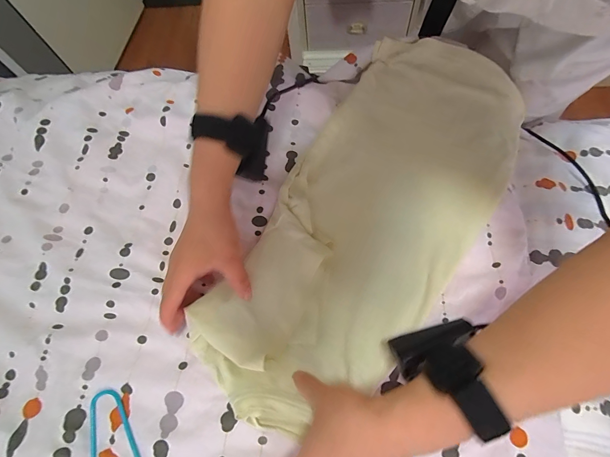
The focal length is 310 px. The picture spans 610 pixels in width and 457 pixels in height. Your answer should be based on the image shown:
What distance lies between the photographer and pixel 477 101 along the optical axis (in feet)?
1.306

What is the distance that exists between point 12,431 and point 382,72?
23.47 inches

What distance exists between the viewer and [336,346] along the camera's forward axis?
12.31 inches

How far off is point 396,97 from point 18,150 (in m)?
0.521

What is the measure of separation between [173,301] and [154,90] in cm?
33.7

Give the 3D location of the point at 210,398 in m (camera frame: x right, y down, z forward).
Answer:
(-0.095, 0.170, 0.317)

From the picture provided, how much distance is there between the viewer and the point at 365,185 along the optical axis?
1.291ft

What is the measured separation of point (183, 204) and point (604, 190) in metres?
0.557

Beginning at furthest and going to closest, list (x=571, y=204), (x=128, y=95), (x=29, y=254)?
(x=128, y=95) → (x=571, y=204) → (x=29, y=254)

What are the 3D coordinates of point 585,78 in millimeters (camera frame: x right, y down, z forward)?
(378, -203, 419)

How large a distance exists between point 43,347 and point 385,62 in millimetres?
556

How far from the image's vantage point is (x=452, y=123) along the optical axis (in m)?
0.398

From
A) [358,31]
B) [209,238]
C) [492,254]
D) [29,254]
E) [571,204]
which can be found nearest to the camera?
[209,238]

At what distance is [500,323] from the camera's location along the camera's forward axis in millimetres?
216

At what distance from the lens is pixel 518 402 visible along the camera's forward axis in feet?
0.615

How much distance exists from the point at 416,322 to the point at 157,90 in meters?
0.473

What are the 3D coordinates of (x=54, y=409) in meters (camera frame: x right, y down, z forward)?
(-0.254, 0.184, 0.323)

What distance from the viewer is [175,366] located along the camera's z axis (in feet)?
1.076

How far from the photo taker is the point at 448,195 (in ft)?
1.200

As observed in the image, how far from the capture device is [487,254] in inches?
13.31

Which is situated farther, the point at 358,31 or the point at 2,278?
the point at 358,31

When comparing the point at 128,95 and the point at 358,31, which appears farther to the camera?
the point at 358,31

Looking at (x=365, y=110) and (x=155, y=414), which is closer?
(x=155, y=414)
